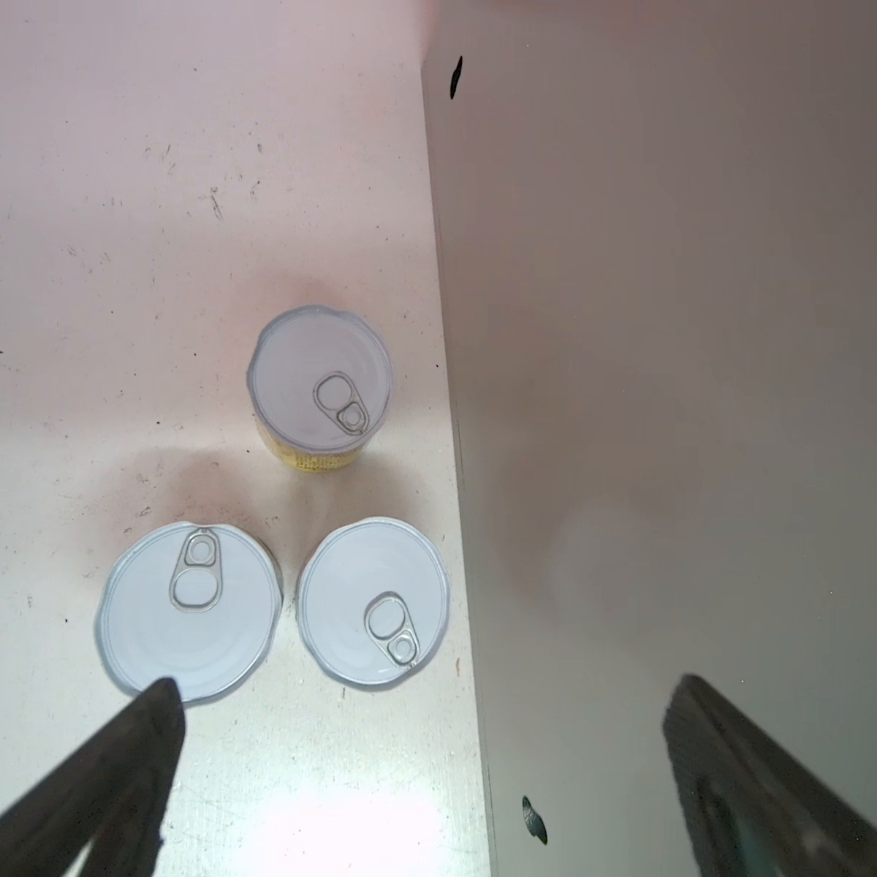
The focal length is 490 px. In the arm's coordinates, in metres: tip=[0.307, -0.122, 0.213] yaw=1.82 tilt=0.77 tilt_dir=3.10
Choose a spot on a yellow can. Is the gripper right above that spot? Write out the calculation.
Yellow can: pixel (323, 367)
Spot straight below the gripper: (335, 633)
Offset right in the image ≈ -0.012 m
Offset up in the image ≈ 0.121 m
Image right, in the arm's axes = (cos(yaw), sin(yaw)) = (cos(1.82), sin(1.82)) = (-0.247, 0.969)
Image up, in the arm's axes = (-sin(yaw), cos(yaw)) = (-0.969, -0.247)
Move = offset right × image right + offset up × image up = -0.012 × (-0.247, 0.969) + 0.121 × (-0.969, -0.247) = (-0.114, -0.042) m
Target = tip + move = (0.307, -0.122) + (-0.114, -0.042) = (0.193, -0.164) m
Length of the move = √((-0.114)² + (-0.042)²) = 0.121 m
Lined up (within 0.02 m)? 0.121 ≥ 0.02, so no
